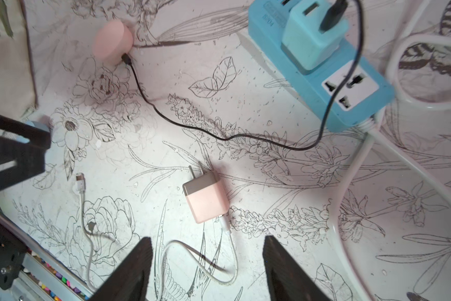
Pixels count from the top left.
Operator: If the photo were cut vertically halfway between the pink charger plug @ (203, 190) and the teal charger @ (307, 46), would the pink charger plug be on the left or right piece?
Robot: left
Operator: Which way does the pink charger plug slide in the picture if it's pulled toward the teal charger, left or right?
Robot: right
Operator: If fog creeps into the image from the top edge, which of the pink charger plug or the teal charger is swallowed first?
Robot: the teal charger
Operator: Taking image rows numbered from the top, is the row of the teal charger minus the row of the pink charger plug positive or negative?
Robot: negative
